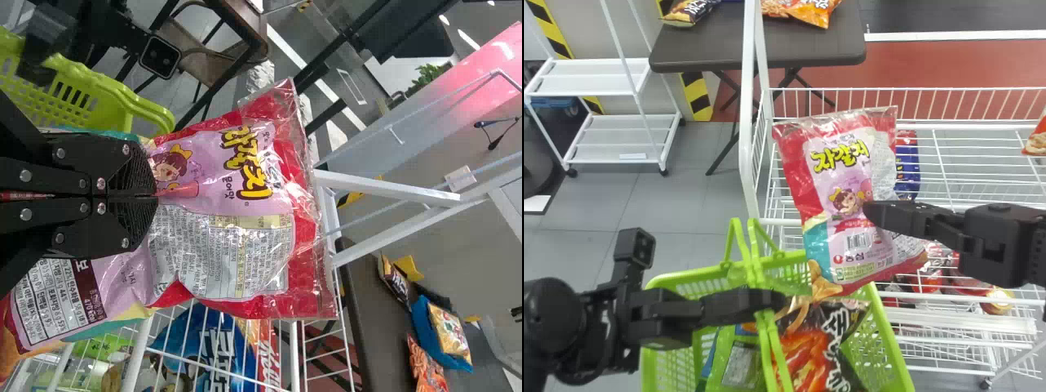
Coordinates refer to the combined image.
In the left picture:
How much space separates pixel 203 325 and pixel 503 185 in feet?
1.464

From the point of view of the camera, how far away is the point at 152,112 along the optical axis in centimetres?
32.0

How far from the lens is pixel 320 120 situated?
79.37 inches

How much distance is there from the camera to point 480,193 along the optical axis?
16.29 inches

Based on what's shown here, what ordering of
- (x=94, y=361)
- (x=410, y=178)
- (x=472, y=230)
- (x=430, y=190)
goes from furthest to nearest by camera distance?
(x=410, y=178) → (x=472, y=230) → (x=94, y=361) → (x=430, y=190)

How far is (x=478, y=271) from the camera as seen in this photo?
1.525 m

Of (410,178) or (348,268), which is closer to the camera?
(348,268)

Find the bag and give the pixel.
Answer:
(237, 230)

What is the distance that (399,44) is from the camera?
5.246 ft

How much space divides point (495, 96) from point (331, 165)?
1026 mm

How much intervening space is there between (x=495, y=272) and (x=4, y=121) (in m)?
1.883

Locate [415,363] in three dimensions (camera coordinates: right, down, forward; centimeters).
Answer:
(51.1, 57.4, 107.9)

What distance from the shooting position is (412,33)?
5.103 ft

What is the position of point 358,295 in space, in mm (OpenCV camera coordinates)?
(331, 358, 1132)

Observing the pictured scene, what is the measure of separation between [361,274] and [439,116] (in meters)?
1.090

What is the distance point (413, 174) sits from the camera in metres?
1.840

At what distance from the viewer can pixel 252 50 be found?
47.49 inches

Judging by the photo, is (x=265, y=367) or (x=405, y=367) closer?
(x=265, y=367)
